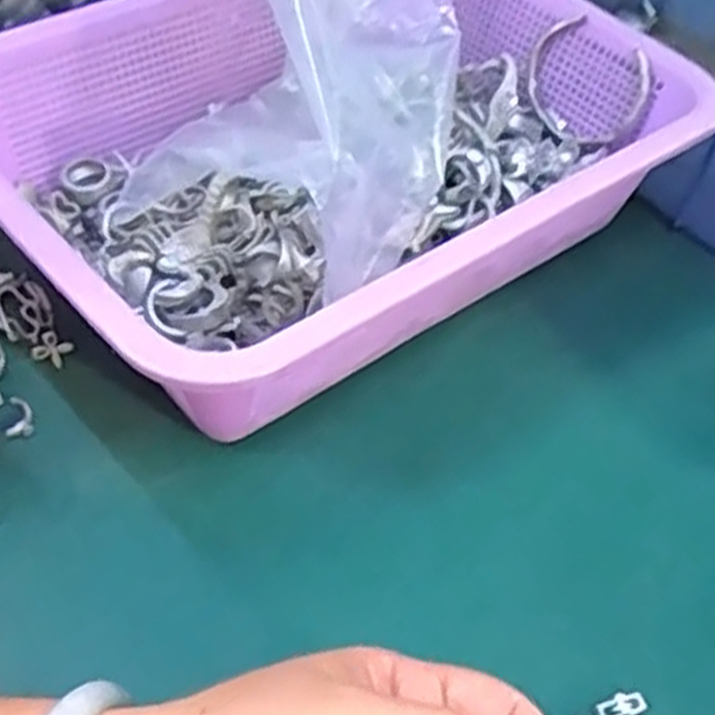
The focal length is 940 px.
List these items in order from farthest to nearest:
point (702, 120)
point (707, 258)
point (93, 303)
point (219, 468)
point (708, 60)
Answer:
point (708, 60)
point (707, 258)
point (702, 120)
point (219, 468)
point (93, 303)

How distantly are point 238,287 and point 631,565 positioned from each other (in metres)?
0.19

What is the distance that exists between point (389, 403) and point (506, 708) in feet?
0.56

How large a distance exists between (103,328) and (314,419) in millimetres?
111

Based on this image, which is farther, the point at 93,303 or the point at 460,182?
the point at 460,182

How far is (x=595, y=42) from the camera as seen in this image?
1.535 feet

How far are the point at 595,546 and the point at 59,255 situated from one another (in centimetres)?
22.6

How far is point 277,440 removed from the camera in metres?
0.38

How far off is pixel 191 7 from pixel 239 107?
51 mm

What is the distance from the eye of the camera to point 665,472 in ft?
1.27

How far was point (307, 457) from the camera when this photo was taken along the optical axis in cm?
37.7

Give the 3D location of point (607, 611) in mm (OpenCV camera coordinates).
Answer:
(92, 94, 344)

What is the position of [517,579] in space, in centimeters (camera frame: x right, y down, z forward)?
(6.0, 8.3, 35.2)

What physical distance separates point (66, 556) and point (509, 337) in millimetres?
211

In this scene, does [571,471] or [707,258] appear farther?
[707,258]

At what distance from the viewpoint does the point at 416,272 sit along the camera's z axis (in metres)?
0.33

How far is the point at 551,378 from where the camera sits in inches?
16.34

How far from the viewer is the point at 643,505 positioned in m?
0.38

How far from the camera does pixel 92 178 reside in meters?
0.44

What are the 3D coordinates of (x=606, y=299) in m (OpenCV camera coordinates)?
(0.119, -0.027, 0.455)

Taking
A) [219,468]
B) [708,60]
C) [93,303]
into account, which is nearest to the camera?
[93,303]

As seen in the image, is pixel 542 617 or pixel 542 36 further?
pixel 542 36

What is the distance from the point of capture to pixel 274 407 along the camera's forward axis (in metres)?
0.36
